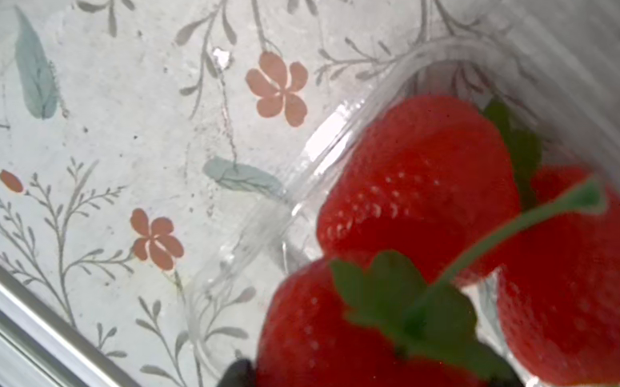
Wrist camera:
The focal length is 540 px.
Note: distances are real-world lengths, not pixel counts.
distance from pixel (x=287, y=9) to pixel (x=144, y=92): 4.8 centimeters
greater camera distance (pixel (x=391, y=217), pixel (x=144, y=92)): Pixel (x=144, y=92)
pixel (x=532, y=278) depth from viewpoint: 11.0 centimeters
distance camera to pixel (x=287, y=9): 13.0 centimeters
greater camera distance (pixel (x=556, y=333), pixel (x=172, y=251)): Pixel (x=172, y=251)
d(pixel (x=532, y=278), pixel (x=556, y=333)): 1.1 centimeters
depth to pixel (x=602, y=157): 12.3 centimeters
